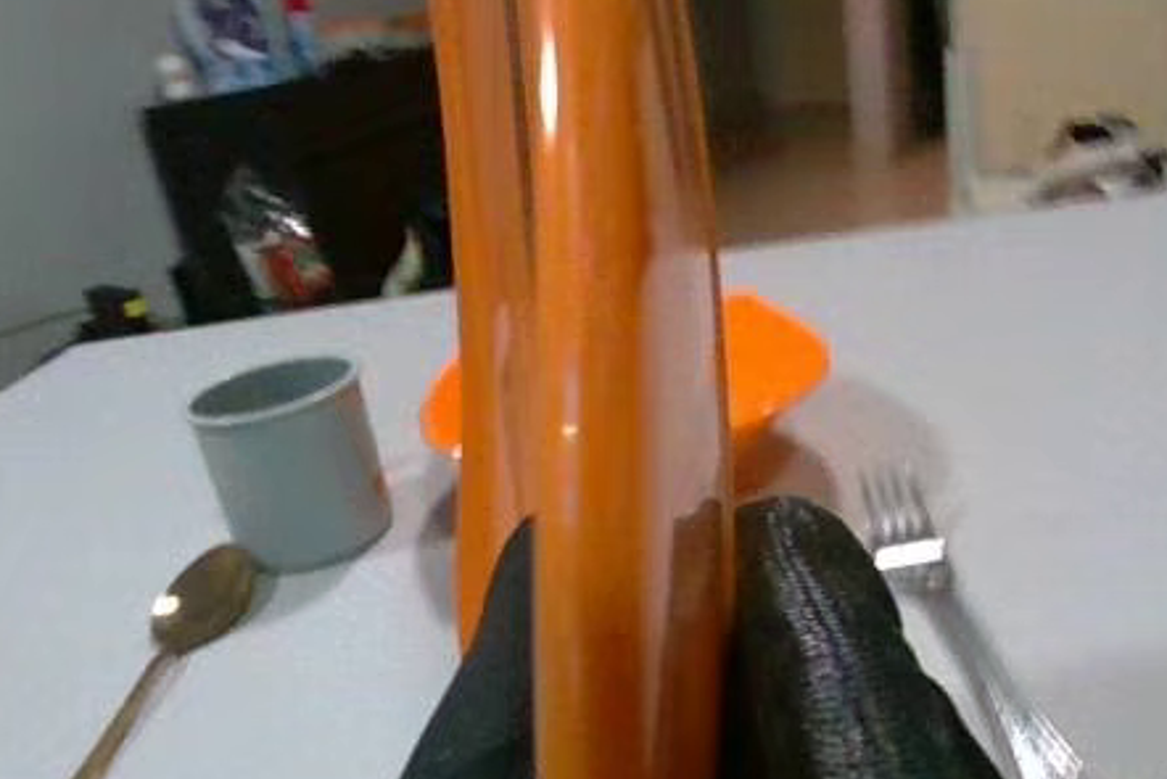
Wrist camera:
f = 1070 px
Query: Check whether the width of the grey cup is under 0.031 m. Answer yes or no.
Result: no
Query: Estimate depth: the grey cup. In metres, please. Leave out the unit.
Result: 0.454
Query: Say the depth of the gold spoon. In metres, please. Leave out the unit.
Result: 0.456
